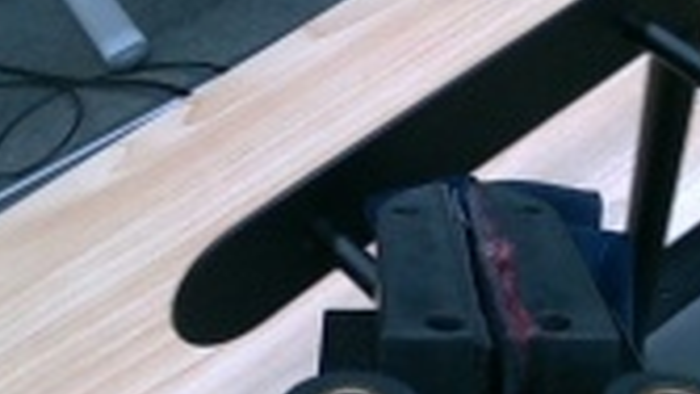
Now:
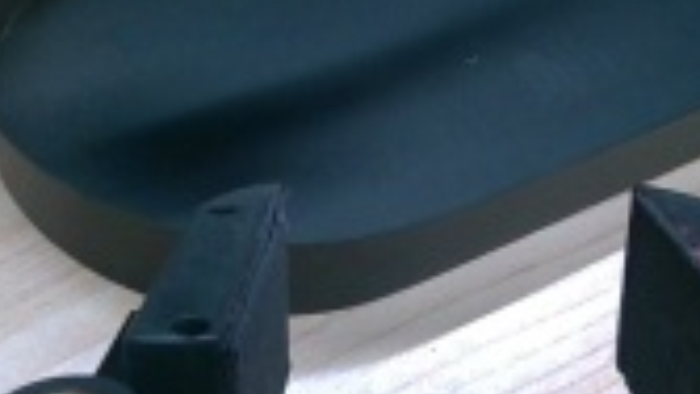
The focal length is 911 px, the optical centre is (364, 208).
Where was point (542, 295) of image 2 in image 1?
out of view
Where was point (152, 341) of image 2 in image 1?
on the gripper
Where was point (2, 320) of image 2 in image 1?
out of view
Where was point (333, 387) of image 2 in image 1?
out of view
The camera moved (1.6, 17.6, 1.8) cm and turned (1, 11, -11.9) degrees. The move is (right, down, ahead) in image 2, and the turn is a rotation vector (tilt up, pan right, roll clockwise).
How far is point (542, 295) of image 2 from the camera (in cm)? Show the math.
Same point in image 1: out of view, so can't triangulate
Depth by eye ≈ 22.2 cm
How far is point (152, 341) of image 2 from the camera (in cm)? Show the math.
Same point in image 1: it moves with the camera, so can't triangulate
Depth by eye ≈ 7.3 cm
